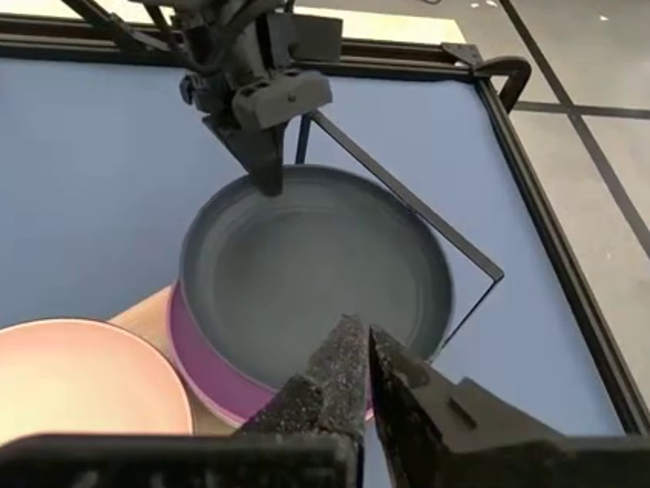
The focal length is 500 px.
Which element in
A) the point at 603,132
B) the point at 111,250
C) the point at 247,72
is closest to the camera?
the point at 247,72

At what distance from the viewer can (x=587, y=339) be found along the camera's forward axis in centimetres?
52.4

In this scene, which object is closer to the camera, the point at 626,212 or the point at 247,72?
the point at 247,72

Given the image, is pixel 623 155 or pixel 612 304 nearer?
pixel 612 304

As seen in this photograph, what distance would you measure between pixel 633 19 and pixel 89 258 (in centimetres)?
346.2

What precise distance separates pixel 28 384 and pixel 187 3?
0.281 meters

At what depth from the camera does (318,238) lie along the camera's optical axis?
1.411 feet

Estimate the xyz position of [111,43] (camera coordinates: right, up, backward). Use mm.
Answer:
(-293, 273, -667)

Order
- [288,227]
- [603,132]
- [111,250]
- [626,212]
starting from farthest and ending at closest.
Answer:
1. [603,132]
2. [626,212]
3. [111,250]
4. [288,227]

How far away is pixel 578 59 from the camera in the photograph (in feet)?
8.434

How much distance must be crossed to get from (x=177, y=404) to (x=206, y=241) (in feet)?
0.430

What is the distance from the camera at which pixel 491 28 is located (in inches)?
102.75

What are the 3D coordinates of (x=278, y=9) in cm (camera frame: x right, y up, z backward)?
(-3.3, 16.2, -34.2)

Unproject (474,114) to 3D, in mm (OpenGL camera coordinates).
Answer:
(215, 187, -725)

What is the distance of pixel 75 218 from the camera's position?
50.9 cm

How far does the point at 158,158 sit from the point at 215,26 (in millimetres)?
291

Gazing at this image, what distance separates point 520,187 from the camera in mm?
648

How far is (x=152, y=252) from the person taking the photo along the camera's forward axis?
0.501 meters

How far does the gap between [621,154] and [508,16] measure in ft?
3.513

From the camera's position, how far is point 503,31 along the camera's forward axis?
261.9cm

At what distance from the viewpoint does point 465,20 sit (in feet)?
8.596

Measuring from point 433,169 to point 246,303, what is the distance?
348 millimetres

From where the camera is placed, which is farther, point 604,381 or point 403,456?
point 604,381
